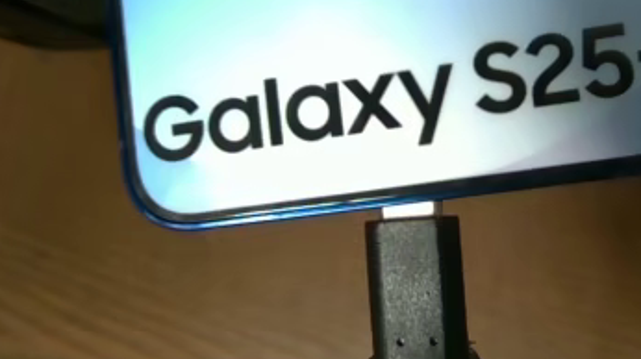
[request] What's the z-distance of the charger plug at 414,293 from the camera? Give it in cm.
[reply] ~7.6 centimeters
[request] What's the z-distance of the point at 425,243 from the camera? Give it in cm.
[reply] ~7.6 centimeters
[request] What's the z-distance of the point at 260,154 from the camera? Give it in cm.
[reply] ~7.9 centimeters
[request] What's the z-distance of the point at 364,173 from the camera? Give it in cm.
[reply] ~7.5 centimeters
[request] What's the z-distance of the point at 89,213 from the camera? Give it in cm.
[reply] ~31.5 centimeters
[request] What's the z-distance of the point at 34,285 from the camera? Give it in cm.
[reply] ~31.3 centimeters
